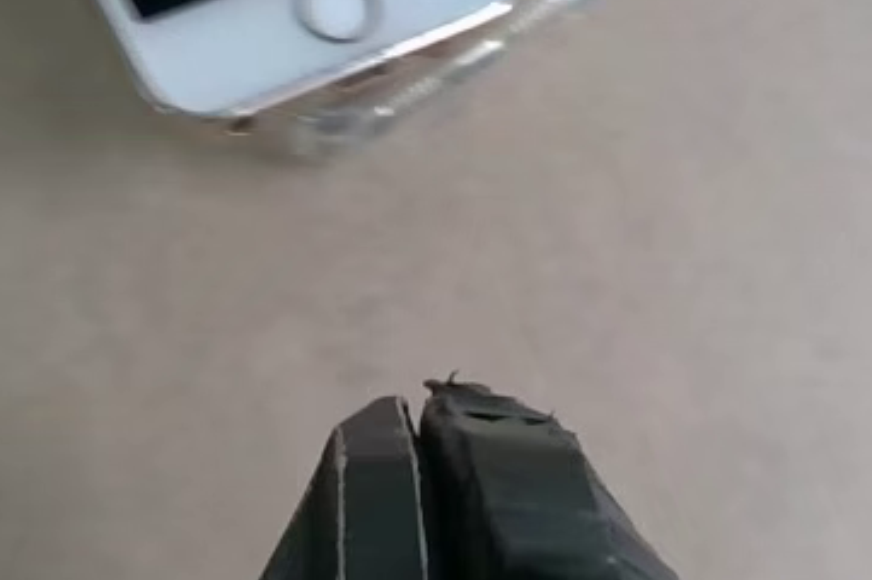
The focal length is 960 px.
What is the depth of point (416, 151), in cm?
15.0
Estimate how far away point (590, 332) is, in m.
0.151
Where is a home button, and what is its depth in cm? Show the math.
Position in the image: (339, 8)
Edges: (298, 9), (375, 9)
Span in pixels = 375 - 298 = 77 px
True span: about 1.1 cm
Depth = focal length * true span / span in pixels = 960 * 1.1 / 77 = 13.7 cm
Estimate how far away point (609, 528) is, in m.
0.068
